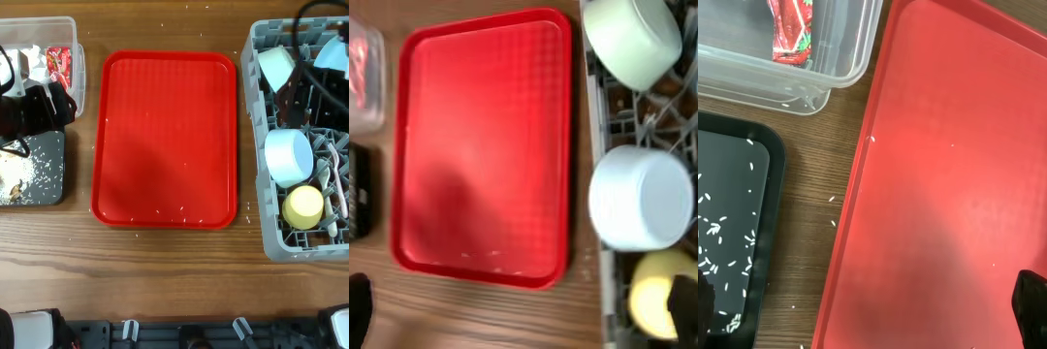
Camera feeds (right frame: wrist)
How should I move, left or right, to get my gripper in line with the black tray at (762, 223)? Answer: left
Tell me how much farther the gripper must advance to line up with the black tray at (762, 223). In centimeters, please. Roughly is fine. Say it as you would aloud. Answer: fifteen centimetres
